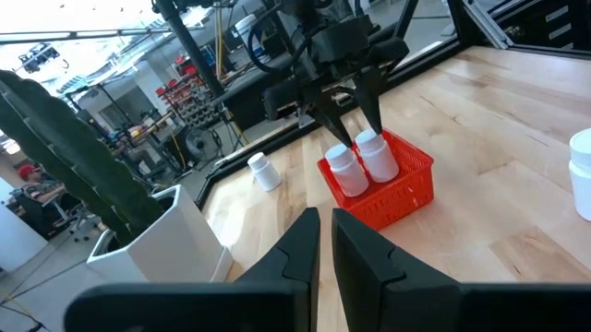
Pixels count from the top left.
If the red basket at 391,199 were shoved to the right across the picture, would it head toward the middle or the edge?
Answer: the edge
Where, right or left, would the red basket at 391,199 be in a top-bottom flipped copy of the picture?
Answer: right
